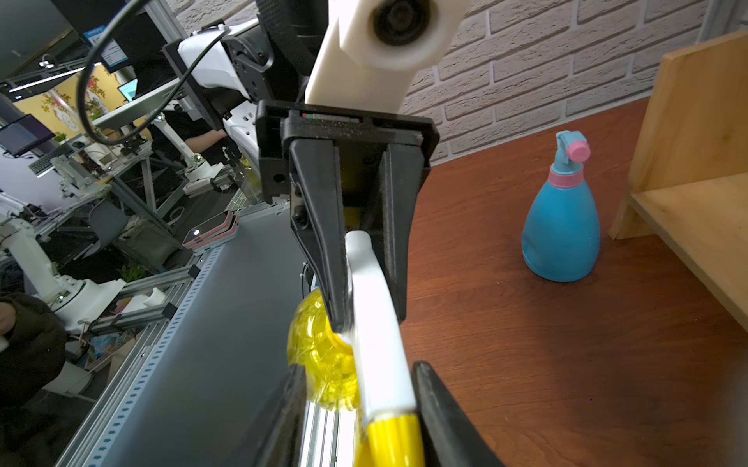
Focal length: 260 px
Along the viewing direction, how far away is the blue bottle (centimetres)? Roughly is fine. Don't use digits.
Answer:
Thirty-one centimetres
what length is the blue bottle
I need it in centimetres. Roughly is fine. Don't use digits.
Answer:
Nineteen centimetres
